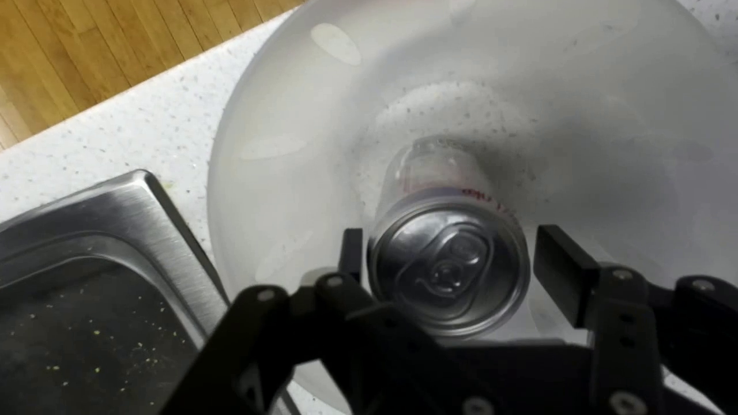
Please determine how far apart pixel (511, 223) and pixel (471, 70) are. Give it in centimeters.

11.0 centimeters

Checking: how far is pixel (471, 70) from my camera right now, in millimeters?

216 millimeters

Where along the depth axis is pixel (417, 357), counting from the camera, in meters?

0.080 meters

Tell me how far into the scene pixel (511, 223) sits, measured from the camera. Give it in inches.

5.3 inches

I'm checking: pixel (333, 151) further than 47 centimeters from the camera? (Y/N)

N

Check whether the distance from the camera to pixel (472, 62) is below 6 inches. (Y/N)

N

